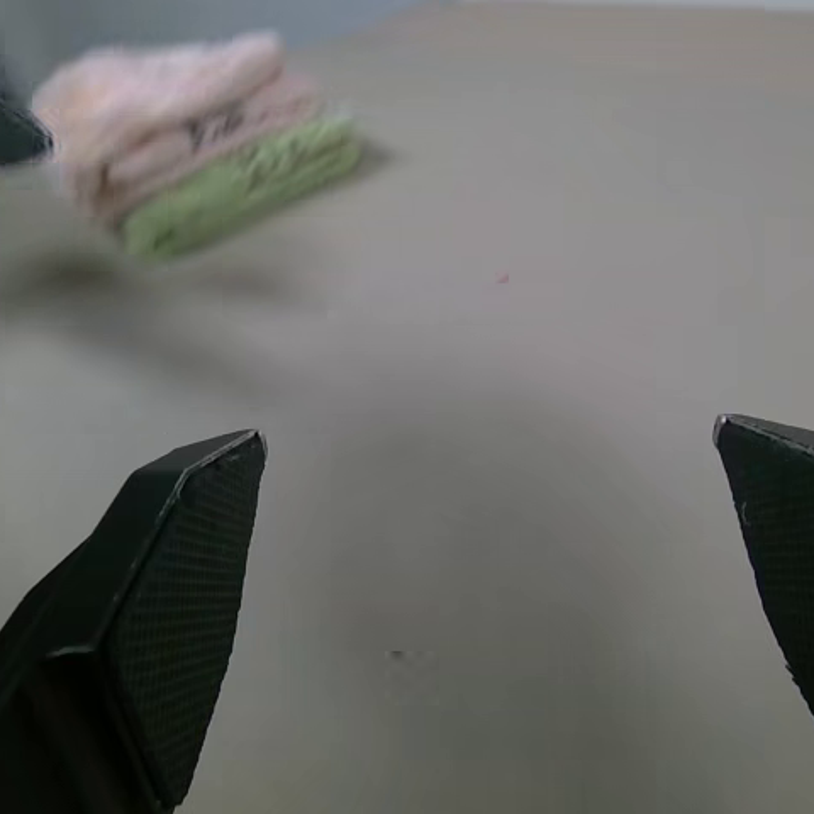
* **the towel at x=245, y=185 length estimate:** 17 centimeters
